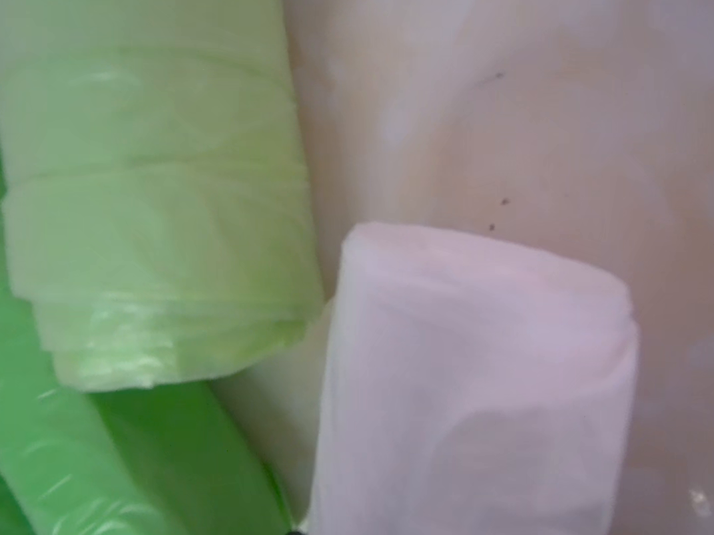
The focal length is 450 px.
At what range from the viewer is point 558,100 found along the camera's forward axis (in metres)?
0.087

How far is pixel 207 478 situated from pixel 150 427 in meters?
0.017

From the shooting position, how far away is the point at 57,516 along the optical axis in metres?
0.097

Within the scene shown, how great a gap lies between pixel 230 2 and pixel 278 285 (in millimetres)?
47

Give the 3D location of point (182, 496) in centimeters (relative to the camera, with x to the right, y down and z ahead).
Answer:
(-3.7, 4.7, 10.0)

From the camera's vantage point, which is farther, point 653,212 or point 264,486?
point 264,486

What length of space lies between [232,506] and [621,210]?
0.341 ft

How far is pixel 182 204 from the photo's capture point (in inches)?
3.05

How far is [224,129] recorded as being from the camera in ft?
0.269

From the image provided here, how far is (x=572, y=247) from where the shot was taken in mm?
87

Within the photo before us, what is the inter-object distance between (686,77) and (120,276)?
0.102m

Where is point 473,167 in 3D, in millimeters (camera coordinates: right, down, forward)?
(25, -20, 95)

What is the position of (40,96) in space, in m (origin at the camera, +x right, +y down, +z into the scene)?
(-0.049, -0.025, 0.078)

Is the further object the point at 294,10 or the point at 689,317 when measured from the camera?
the point at 294,10

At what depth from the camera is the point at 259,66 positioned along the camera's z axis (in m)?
0.088

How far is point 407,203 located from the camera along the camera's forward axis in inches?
3.99

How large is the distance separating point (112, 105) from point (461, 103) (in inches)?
2.50

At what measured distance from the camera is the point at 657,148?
8.0 cm

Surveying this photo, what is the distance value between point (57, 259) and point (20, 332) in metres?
0.038

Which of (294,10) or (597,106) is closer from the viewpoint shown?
(597,106)

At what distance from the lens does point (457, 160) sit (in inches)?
3.78
